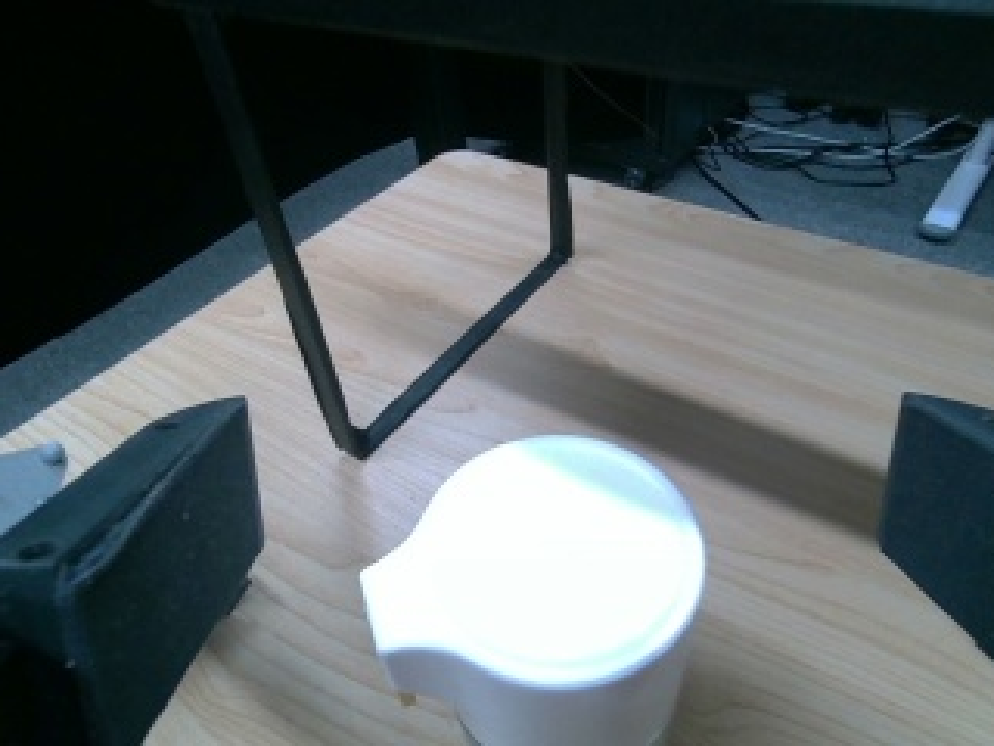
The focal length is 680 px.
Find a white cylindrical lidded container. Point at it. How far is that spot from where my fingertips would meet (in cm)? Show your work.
Where the fingertips would meet: pixel (558, 412), depth ≈ 11.2 cm
White cylindrical lidded container: pixel (542, 585), depth ≈ 12.7 cm
Forward = object depth - fingertip depth = 12.7 - 11.2 = 1.5 cm
Right of the fingertips ≈ -0.2 cm
Down from the fingertips ≈ 3.3 cm
Total distance = sqrt(forward^2 + right^2 + down^2) = sqrt(1.5^2 + (-0.2)^2 + 3.3^2) = 3.6 cm
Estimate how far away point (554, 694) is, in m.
0.116
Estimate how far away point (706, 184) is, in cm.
168.9
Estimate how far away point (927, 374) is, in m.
0.337
